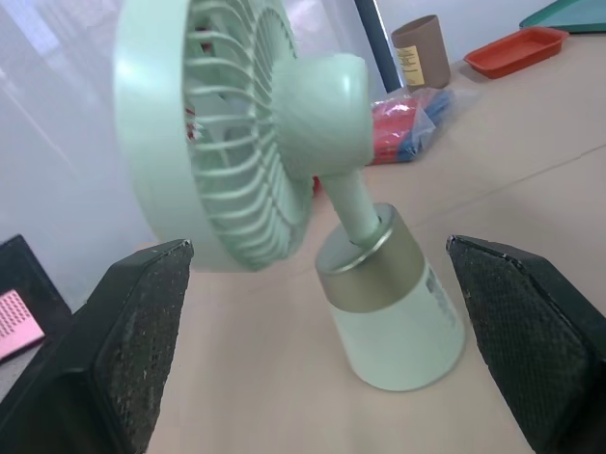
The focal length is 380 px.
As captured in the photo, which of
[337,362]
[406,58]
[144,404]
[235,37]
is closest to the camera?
[144,404]

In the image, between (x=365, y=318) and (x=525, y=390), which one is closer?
(x=525, y=390)

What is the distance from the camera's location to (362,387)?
0.254 meters

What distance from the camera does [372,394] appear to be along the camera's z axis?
24.6 cm

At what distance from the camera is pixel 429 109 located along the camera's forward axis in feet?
1.764

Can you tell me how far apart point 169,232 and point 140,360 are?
0.217 feet

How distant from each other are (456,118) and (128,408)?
0.555 metres

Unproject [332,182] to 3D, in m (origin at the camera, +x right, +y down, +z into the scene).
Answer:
(0.015, -0.022, 0.191)

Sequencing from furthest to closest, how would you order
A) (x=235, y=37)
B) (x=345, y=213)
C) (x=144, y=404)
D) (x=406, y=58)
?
(x=406, y=58), (x=345, y=213), (x=235, y=37), (x=144, y=404)

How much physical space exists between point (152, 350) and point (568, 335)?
2.88 inches

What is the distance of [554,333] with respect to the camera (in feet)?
0.208

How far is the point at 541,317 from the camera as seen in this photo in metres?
0.066

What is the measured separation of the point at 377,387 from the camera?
0.798ft

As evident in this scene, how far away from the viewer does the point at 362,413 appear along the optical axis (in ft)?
0.781

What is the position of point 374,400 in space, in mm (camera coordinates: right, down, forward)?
(46, 112, 242)

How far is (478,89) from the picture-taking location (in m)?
0.588

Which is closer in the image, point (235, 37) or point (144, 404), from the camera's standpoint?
point (144, 404)

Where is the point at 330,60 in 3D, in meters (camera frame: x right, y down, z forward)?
(0.012, -0.071, 0.160)

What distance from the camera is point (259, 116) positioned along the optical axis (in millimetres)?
144

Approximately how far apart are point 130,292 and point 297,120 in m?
0.111

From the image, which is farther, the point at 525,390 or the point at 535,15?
the point at 535,15

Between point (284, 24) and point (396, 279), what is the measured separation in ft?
0.468
